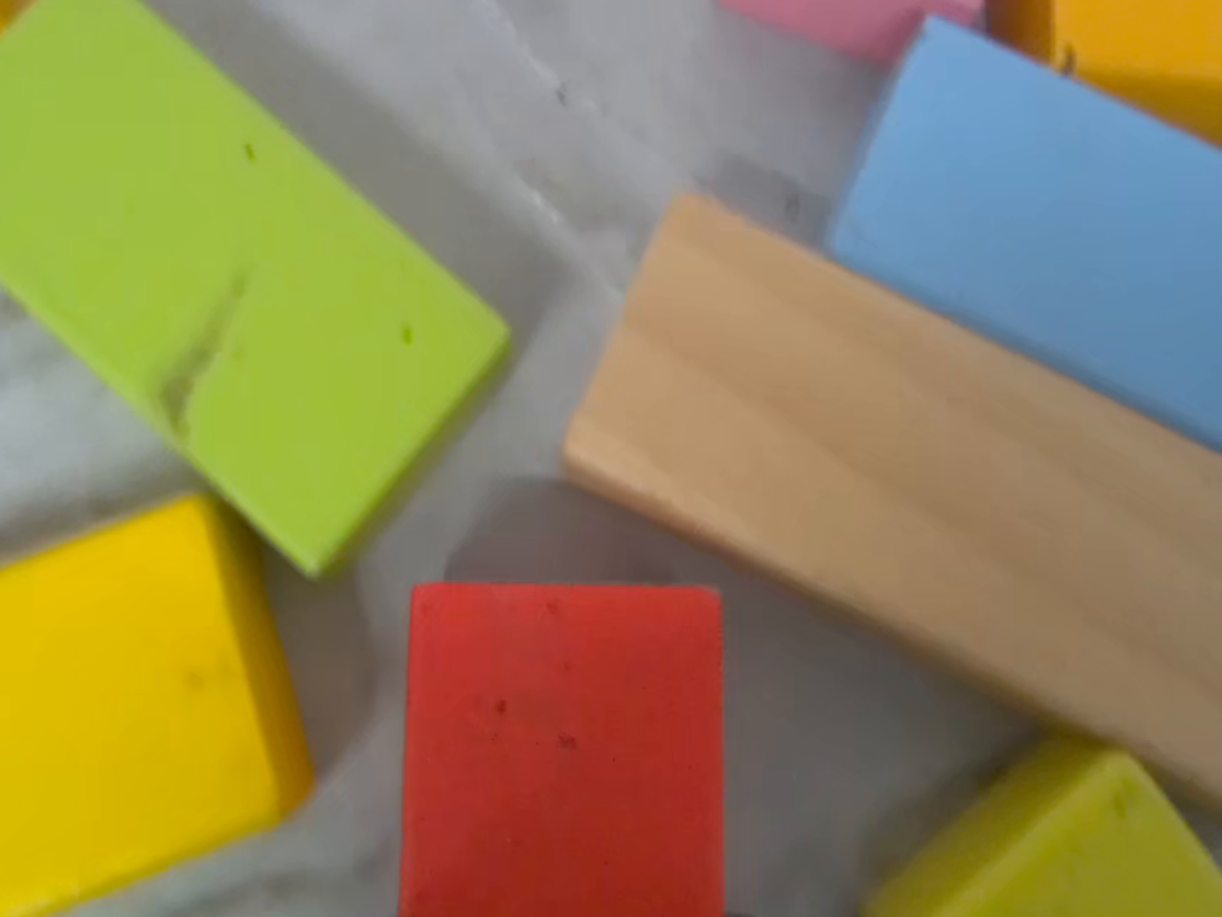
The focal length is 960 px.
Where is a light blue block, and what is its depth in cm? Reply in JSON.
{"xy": [1140, 257], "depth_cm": 9.8}
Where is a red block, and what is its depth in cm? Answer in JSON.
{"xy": [555, 749], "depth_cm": 8.3}
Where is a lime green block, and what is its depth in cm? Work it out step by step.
Pixel: (198, 264)
Opposite edges: (97, 375), (305, 144)
Apparent span = √((305 − 97)² + (375 − 144)²) = 311 px
Actual span ≈ 2.9 cm
Distance from the camera = focal length × actual span ÷ apparent span = 960 × 2.9 ÷ 311 = 9.0 cm
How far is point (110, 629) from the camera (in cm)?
8.9
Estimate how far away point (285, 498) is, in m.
0.092
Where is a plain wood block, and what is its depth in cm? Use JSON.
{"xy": [1018, 528], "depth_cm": 9.4}
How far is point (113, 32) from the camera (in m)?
0.098
